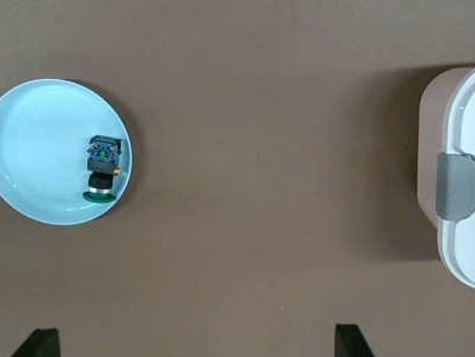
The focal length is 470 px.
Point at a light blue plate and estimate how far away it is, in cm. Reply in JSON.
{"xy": [38, 129], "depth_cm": 57.3}
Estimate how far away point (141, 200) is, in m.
0.60
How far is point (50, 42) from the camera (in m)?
0.55
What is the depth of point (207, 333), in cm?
64.9
